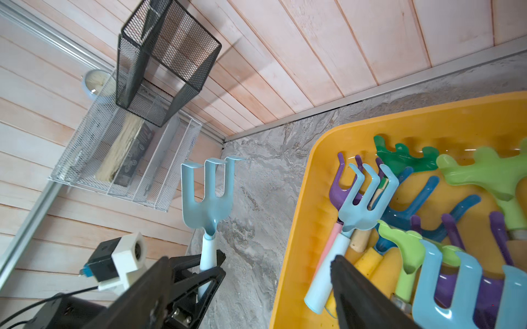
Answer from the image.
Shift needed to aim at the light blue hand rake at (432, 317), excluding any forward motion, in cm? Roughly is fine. right: 17 cm, then down: 11 cm
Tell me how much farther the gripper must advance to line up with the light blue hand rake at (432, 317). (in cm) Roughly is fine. ~3 cm
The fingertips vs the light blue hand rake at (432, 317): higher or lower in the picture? higher
